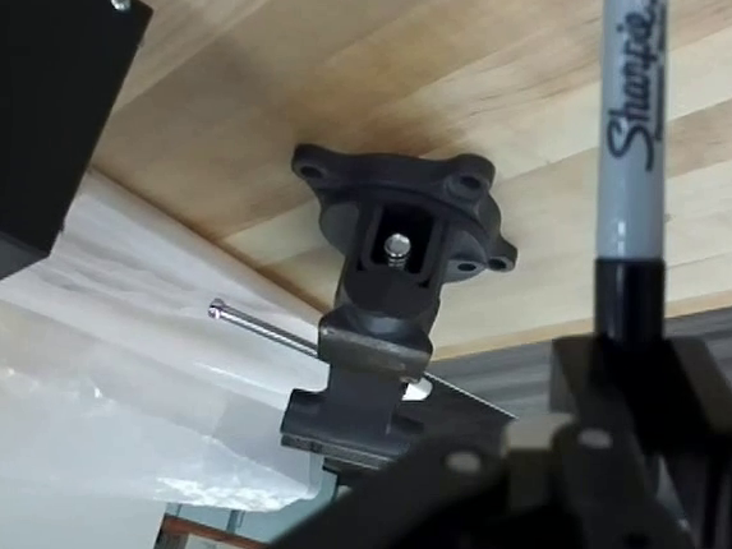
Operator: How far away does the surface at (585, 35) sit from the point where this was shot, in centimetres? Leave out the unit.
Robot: 41.3
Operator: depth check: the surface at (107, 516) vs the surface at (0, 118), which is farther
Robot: surface at (107, 516)
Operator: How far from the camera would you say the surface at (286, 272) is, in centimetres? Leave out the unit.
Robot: 73.5
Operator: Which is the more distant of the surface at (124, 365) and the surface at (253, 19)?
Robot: surface at (124, 365)
